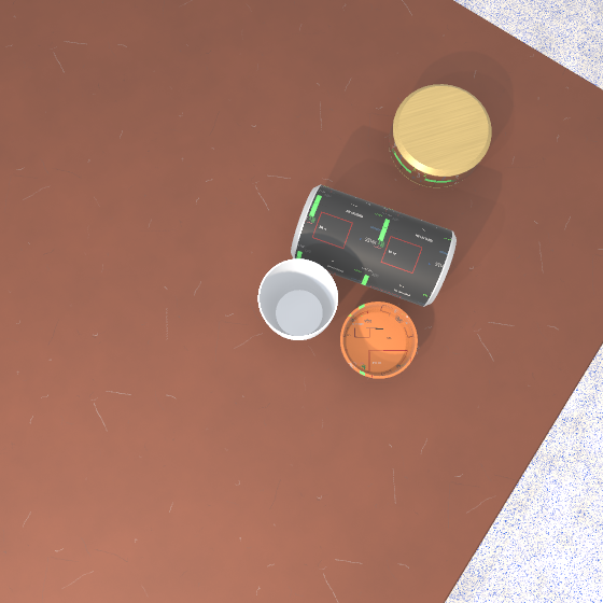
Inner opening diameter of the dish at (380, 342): 60 mm
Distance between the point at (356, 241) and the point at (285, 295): 87 mm
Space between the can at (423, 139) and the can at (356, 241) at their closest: 44 mm
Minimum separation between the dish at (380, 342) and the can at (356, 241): 7 mm
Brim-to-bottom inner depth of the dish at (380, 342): 20 mm
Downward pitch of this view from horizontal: 80 deg
